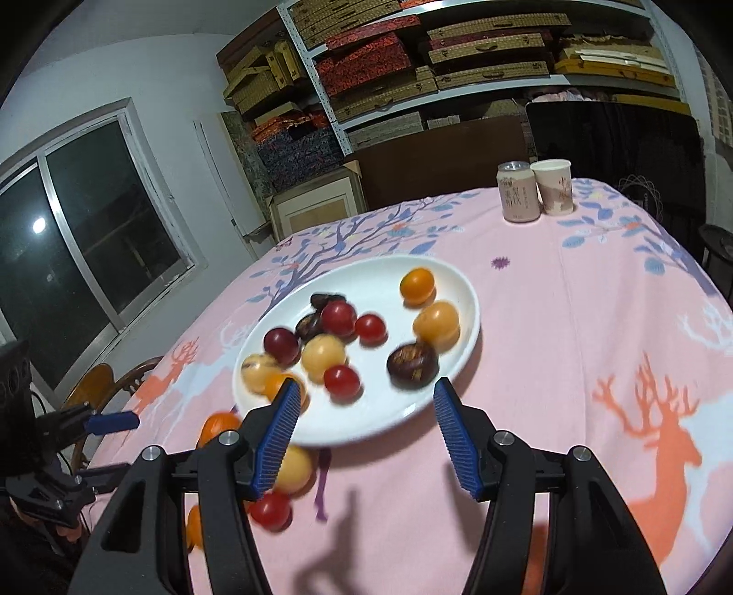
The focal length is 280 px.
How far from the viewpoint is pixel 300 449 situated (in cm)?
18.2

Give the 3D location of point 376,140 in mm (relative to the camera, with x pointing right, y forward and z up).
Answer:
(41, 1243, 872)

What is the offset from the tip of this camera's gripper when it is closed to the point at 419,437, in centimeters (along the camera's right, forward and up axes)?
(3.6, 5.7, -5.4)

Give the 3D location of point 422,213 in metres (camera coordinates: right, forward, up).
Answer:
(0.109, 0.547, 0.203)

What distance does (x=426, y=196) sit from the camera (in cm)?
125.7

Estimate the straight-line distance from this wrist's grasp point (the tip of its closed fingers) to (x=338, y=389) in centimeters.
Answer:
9.6

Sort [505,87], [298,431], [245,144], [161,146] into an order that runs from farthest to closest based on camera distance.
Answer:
1. [245,144]
2. [161,146]
3. [505,87]
4. [298,431]

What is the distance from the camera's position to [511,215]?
1.287ft

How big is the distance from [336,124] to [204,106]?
2.888 ft

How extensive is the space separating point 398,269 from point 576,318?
0.213 meters

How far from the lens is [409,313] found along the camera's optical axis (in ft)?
0.975

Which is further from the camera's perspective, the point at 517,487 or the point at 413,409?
the point at 413,409

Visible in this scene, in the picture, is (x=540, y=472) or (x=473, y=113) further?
(x=473, y=113)

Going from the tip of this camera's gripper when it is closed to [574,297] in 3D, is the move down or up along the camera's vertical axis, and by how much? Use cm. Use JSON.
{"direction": "up", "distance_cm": 5.1}

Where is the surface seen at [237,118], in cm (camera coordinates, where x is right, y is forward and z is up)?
(-84.0, 135.0, 123.9)

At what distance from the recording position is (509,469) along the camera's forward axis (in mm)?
61

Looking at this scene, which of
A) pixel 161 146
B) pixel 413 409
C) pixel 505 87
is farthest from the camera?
pixel 161 146

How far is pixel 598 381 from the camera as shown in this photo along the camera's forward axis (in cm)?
14.9

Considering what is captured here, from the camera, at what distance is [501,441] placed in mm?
72

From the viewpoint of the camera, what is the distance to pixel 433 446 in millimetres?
177

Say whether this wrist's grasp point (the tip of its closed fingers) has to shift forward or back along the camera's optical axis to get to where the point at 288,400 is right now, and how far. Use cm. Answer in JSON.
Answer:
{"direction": "back", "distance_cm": 2.6}

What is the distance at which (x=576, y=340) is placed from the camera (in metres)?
0.188

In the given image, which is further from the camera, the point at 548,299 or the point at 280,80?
the point at 280,80

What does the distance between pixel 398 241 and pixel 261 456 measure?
0.448 meters

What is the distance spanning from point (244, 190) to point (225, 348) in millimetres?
1479

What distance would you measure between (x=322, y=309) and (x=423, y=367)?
0.504 feet

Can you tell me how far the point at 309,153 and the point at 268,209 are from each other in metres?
0.441
